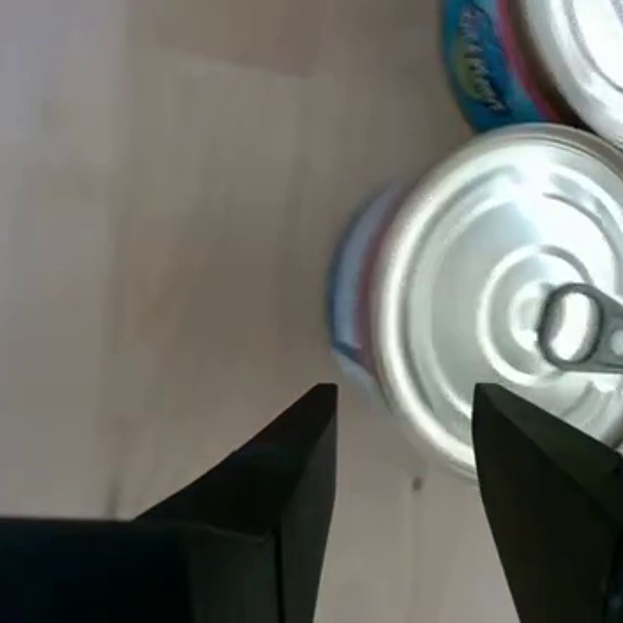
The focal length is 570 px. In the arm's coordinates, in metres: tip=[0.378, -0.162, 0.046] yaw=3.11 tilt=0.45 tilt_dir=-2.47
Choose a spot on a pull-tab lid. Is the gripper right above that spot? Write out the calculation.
Pull-tab lid: pixel (532, 226)
Spot straight below the gripper: (368, 397)
Error right in the picture ≈ 0.038 m
Error up in the picture ≈ 0.036 m
Picture right, in the arm's axes = (cos(yaw), sin(yaw)) = (cos(3.11), sin(3.11)) = (-1.000, 0.032)
Picture up, in the arm's axes = (-sin(yaw), cos(yaw)) = (-0.032, -1.000)
Move = error right · picture right + error up · picture up = 0.038 · (-1.000, 0.032) + 0.036 · (-0.032, -1.000) = (-0.039, -0.035) m
Target = tip + move = (0.378, -0.162) + (-0.039, -0.035) = (0.339, -0.197) m
Length of the move = √((-0.039)² + (-0.035)²) = 0.052 m
Lined up (within 0.02 m)? 0.052 ≥ 0.02, so no
